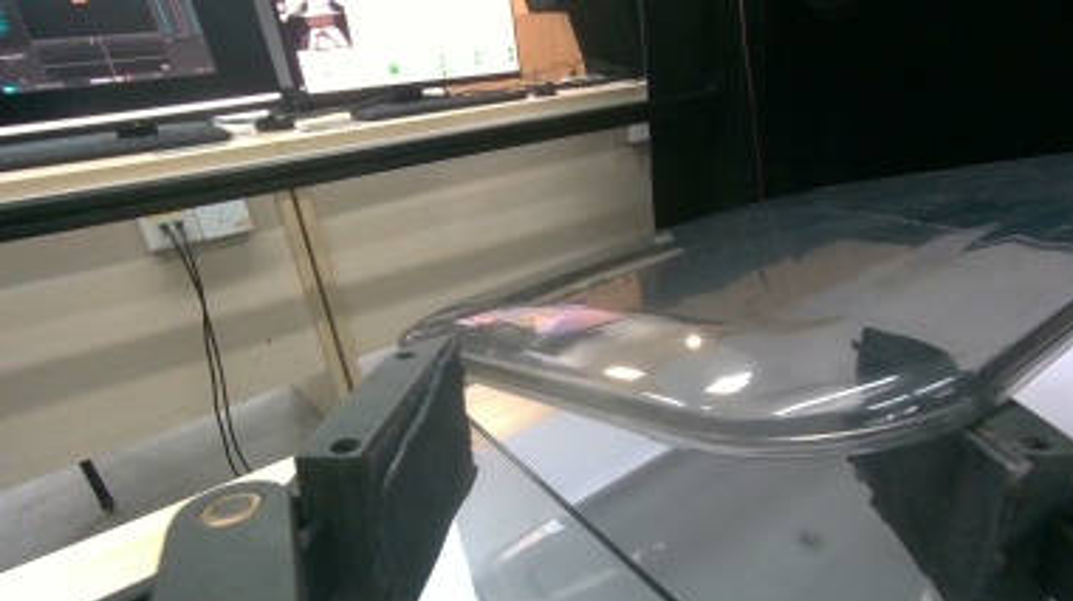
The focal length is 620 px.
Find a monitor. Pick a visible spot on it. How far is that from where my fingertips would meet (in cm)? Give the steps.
Where the fingertips would meet: pixel (652, 380), depth ~ 11.4 cm
Monitor: pixel (371, 49), depth ~ 149.6 cm
Forward = object depth - fingertip depth = 149.6 - 11.4 = 138.2 cm
Right of the fingertips ~ -57.1 cm
Down from the fingertips ~ -72.0 cm
Total distance = sqrt(forward**2 + right**2 + down**2) = sqrt(138.2**2 + (-57.1)**2 + (-72.0)**2) = 166.0 cm
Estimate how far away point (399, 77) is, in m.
1.555
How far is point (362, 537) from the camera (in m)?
0.071
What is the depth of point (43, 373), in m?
1.046
